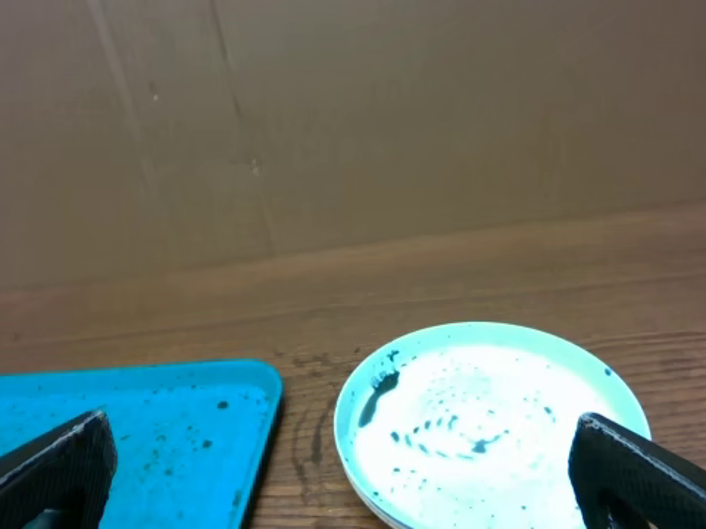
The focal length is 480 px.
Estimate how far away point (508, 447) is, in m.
0.288
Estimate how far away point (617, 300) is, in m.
0.423
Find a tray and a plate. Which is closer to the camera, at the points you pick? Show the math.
Tray: at (191, 412), depth ≈ 38.3 cm
Plate: at (464, 401), depth ≈ 32.9 cm
Depths: 32.9 < 38.3
Answer: plate
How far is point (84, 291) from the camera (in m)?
0.656
